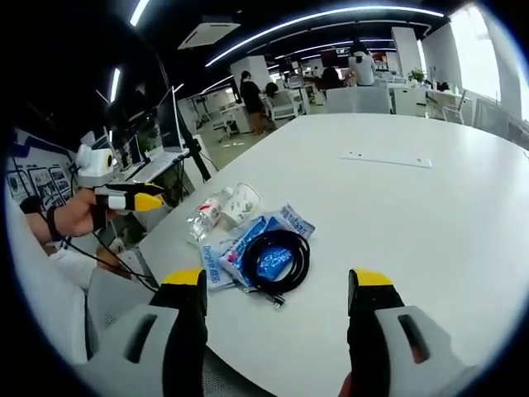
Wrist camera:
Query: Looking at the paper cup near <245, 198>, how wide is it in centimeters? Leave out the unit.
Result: 5
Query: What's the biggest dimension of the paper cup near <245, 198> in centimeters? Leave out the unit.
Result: 9
